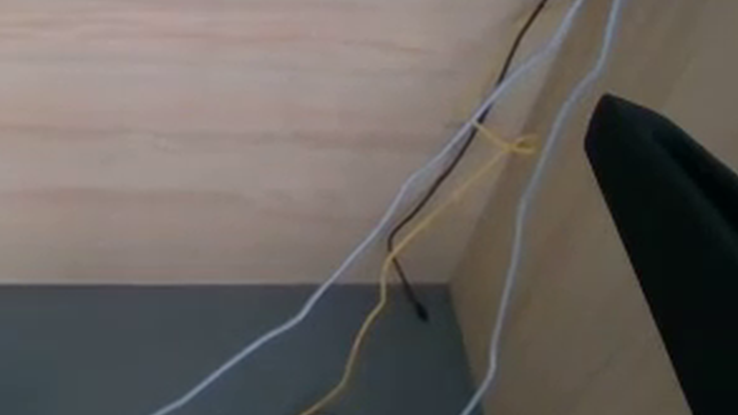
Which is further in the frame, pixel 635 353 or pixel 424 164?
pixel 424 164

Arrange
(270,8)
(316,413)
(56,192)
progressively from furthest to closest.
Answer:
1. (316,413)
2. (56,192)
3. (270,8)

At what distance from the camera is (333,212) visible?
3.763 ft

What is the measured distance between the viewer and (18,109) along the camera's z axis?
890 millimetres

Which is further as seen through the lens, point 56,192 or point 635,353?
point 56,192

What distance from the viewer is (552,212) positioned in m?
1.03

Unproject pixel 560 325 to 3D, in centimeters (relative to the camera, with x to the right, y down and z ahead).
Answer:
(21.3, 13.7, 102.8)

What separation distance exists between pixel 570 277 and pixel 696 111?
26.9cm

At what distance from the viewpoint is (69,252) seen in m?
1.10

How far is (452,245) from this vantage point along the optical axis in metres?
1.23

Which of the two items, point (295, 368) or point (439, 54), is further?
point (295, 368)

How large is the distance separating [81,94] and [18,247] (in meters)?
0.30

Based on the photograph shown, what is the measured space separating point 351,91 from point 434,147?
0.15 m

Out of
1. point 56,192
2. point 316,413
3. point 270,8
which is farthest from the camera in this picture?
point 316,413

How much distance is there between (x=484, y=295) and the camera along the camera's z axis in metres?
1.20

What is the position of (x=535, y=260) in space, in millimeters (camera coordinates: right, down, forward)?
(194, 64, 1068)

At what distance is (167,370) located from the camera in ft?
3.67

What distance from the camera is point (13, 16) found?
79.4cm

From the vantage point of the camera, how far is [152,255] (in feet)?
3.75

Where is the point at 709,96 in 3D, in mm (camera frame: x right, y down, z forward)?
(291, -98, 784)

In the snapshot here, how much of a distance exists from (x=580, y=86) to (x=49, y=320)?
74.9 centimetres

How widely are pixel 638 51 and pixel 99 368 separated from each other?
0.77 metres

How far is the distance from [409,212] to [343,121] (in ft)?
0.68
